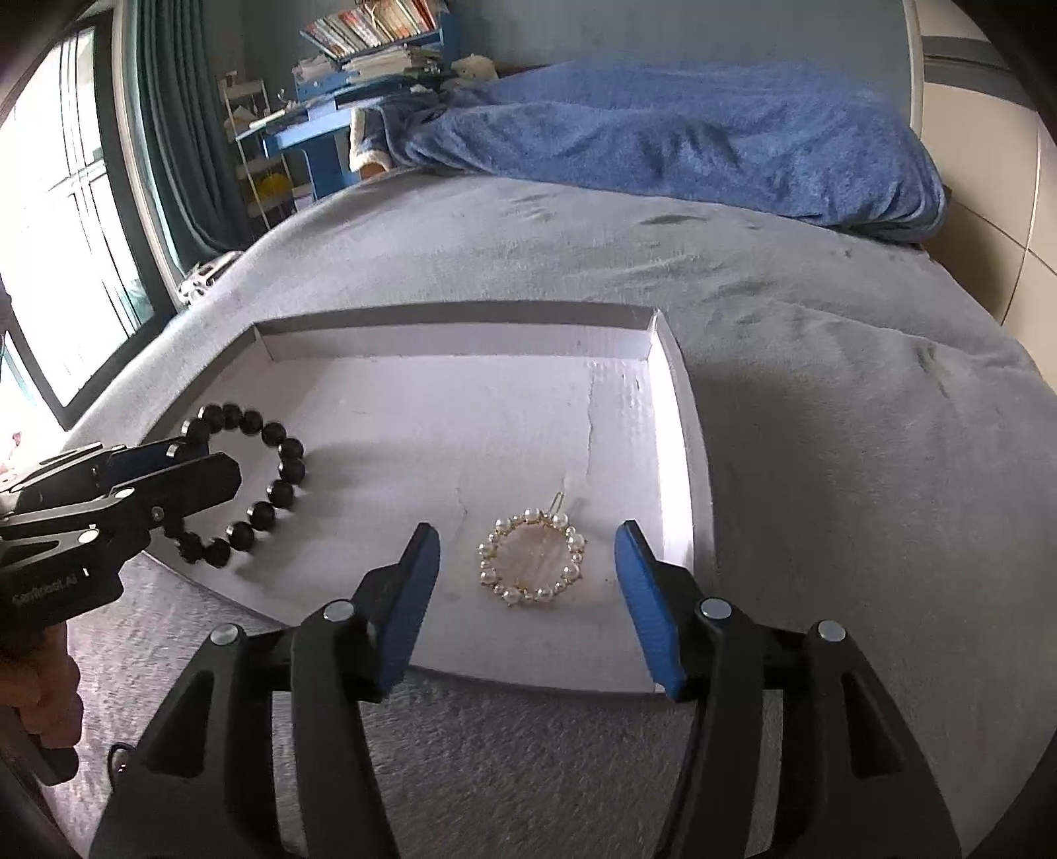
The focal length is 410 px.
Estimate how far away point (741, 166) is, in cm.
57.9
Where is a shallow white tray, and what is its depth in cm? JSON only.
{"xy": [453, 419], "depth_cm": 20.5}
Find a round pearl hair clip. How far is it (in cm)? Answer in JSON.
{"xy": [515, 595], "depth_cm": 13.1}
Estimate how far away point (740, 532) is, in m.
0.148
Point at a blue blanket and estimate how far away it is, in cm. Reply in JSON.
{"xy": [787, 141], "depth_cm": 52.0}
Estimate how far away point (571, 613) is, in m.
0.130
